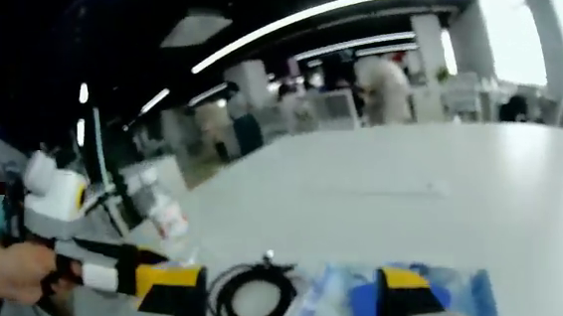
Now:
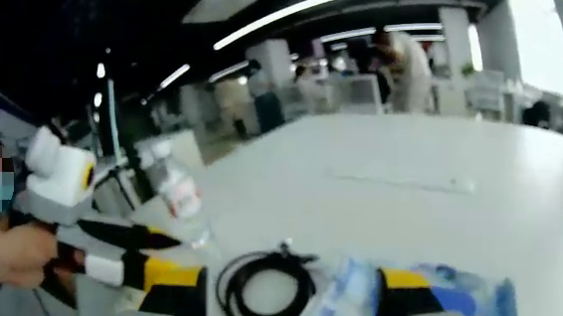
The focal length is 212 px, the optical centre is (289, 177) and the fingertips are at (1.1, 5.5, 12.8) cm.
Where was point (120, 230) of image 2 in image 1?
[112, 247]
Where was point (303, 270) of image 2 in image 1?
[285, 278]
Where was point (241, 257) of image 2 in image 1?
[228, 270]
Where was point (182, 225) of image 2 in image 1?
[172, 244]
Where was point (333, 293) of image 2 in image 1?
[313, 295]
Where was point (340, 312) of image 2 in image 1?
[320, 311]
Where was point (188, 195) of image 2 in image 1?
[176, 217]
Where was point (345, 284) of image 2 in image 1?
[323, 286]
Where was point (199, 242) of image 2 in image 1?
[188, 261]
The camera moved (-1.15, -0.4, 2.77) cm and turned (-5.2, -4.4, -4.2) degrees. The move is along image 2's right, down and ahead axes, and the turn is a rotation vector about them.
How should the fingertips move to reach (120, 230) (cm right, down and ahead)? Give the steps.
In image 1: (112, 247)
Lens distortion: too large to triangulate
Depth by eye ≈ 17.0 cm
Right of the camera ≈ -18.2 cm
Down from the camera ≈ 5.7 cm
Offset = (right, down, depth) - fingertips = (-18.2, 5.7, 17.0) - (1.1, 5.5, 12.8) = (-19.3, 0.2, 4.2) cm
Between the fingers? no
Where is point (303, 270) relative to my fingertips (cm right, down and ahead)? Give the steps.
In image 1: (285, 278)
Lens distortion: too large to triangulate
Depth by eye ≈ 22.5 cm
Right of the camera ≈ 1.6 cm
Down from the camera ≈ 10.6 cm
Offset = (right, down, depth) - fingertips = (1.6, 10.6, 22.5) - (1.1, 5.5, 12.8) = (0.5, 5.1, 9.7) cm
Between the fingers? no
